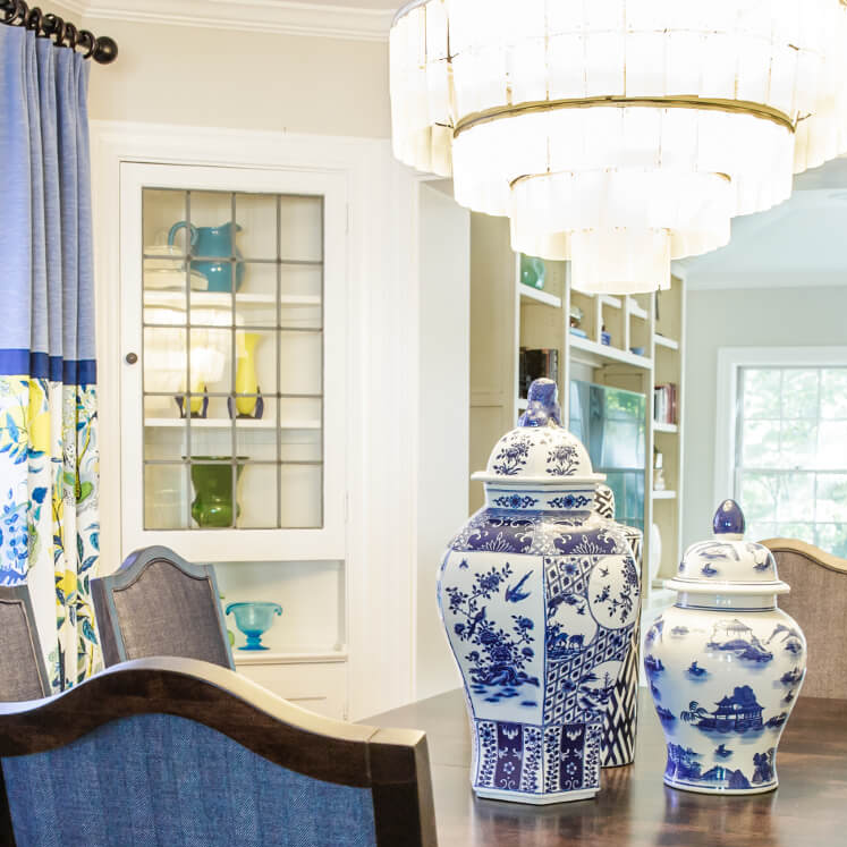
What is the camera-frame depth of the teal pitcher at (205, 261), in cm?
387.7
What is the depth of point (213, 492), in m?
3.939
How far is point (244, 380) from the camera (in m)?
3.934
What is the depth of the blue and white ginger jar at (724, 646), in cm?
190.0
